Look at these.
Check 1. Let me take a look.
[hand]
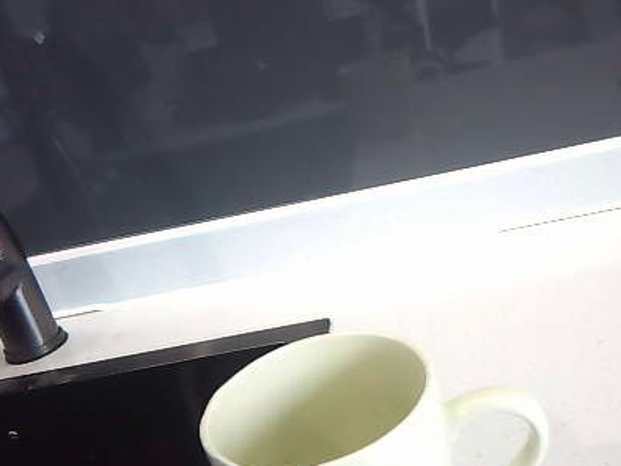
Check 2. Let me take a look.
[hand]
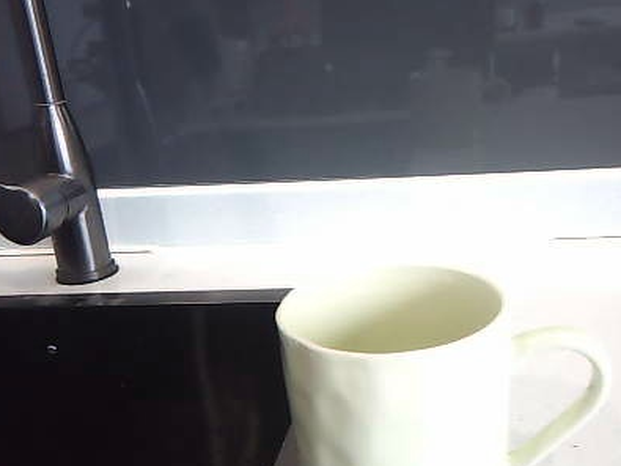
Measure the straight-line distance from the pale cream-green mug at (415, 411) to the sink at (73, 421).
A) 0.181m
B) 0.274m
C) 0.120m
B

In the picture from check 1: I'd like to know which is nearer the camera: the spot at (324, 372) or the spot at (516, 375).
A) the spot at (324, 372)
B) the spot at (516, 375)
A

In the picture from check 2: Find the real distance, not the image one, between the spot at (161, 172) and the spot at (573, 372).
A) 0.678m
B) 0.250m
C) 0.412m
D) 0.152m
C

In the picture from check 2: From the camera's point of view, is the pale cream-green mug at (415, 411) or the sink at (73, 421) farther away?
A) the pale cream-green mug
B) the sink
B

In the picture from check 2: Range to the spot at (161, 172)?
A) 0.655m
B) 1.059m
A

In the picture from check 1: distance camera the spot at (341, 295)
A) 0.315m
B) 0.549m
B

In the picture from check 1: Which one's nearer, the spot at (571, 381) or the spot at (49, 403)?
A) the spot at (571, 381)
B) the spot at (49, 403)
A

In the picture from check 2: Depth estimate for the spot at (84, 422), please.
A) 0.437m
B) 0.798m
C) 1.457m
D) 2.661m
A

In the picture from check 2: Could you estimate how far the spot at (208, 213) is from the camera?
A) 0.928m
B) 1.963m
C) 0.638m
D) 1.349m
C

